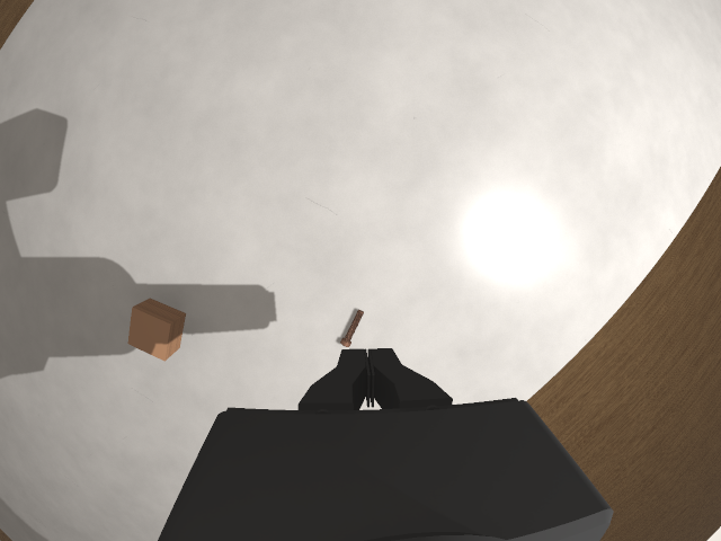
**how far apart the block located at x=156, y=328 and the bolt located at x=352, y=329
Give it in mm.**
The real-world distance between the block located at x=156, y=328 and the bolt located at x=352, y=329 is approximately 146 millimetres.

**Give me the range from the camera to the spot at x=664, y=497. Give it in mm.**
The spot at x=664, y=497 appears at a camera distance of 1344 millimetres.

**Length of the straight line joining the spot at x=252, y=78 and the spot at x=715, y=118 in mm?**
Between the spot at x=252, y=78 and the spot at x=715, y=118, the distance is 471 millimetres.

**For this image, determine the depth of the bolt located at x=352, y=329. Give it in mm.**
From the viewpoint of this photo, the bolt located at x=352, y=329 is 257 millimetres away.

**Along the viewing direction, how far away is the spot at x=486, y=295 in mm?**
The camera sees the spot at x=486, y=295 at a depth of 260 millimetres.

